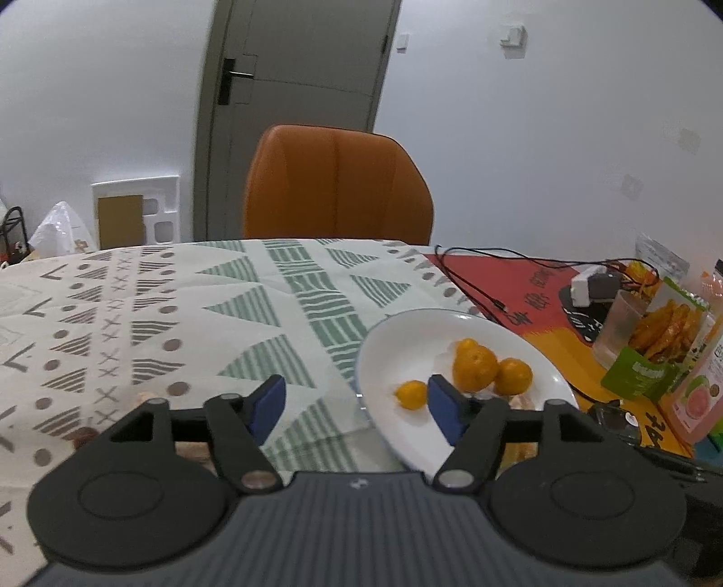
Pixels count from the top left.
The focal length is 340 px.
From this vantage point, how far off is the surface at (110, 367)?
Answer: Roughly 214 millimetres.
Give me the depth of the surface at (581, 243).
Answer: Roughly 685 millimetres.
Estimate the distance from the camera to the surface at (192, 158).
Answer: Roughly 1274 millimetres.
